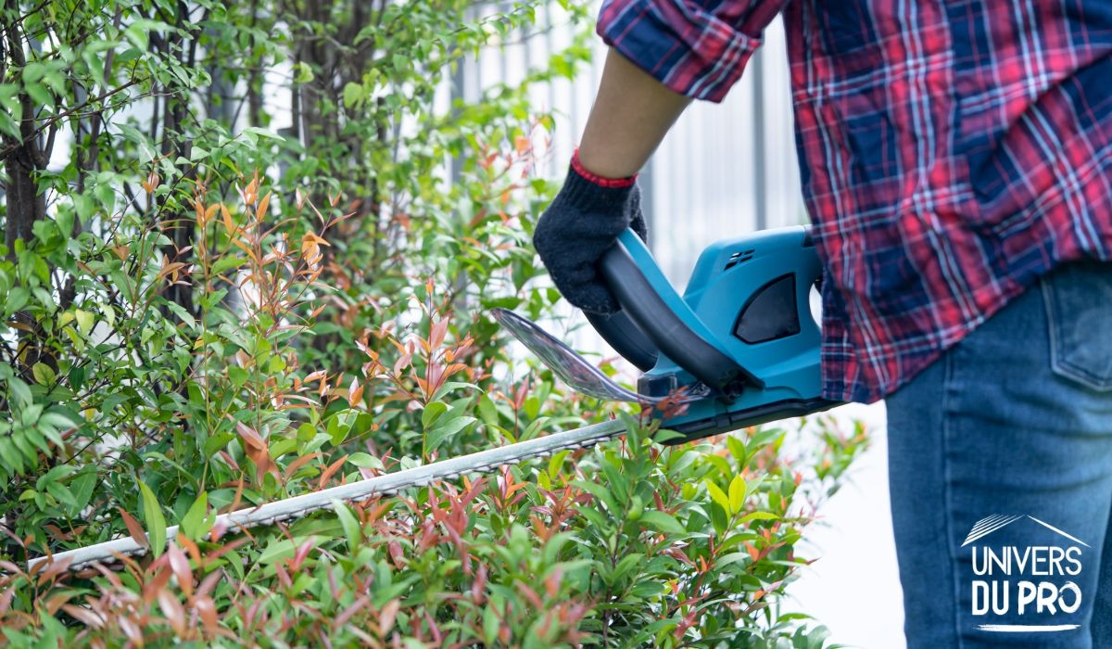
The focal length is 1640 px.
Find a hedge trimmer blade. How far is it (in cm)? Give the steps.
Pixel: (357, 492)
Edges: (32, 567), (624, 426)
Span in the image = sqrt((624 - 32)^2 + (567 - 426)^2) = 609 px
Real span: about 55.5 cm
Distance = focal length * real span / span in the image = 1640 * 55.5 / 609 = 149.5 cm
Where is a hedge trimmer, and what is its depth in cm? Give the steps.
Pixel: (663, 338)
Edges: (30, 561), (808, 299)
Span in the image = sqrt((808 - 30)^2 + (561 - 299)^2) = 821 px
Real span: about 74.8 cm
Distance = focal length * real span / span in the image = 1640 * 74.8 / 821 = 149.4 cm
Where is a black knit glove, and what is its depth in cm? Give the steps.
Pixel: (586, 235)
Edges: (571, 301), (600, 178)
Span in the image = sqrt((600 - 571)^2 + (301 - 178)^2) = 126 px
Real span: about 11.1 cm
Distance = focal length * real span / span in the image = 1640 * 11.1 / 126 = 144.5 cm
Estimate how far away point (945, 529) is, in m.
1.269
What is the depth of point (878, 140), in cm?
126.6
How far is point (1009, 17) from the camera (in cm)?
123.4
